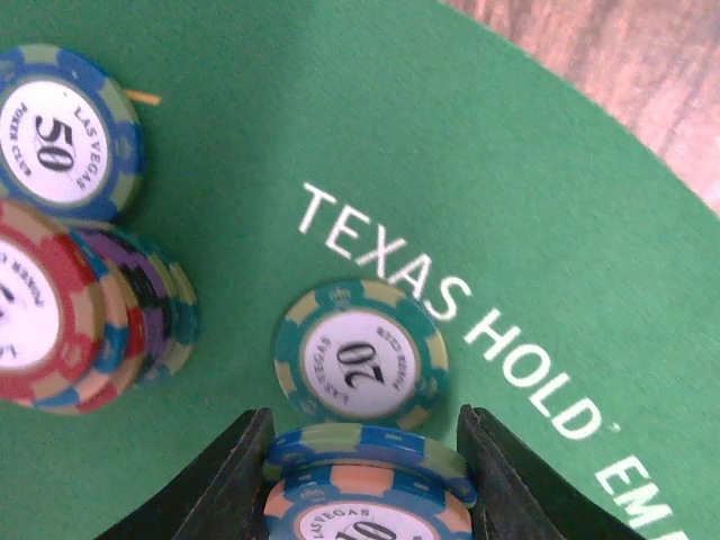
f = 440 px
the blue-orange chip at x=366, y=495 camera range (m): 0.07
the spot at pixel x=333, y=95 z distance from camera (m): 0.09
camera depth of the spot at pixel x=617, y=448 (m): 0.10
est. distance the blue-orange chip at x=366, y=495 to the spot at pixel x=617, y=448 (m): 0.07
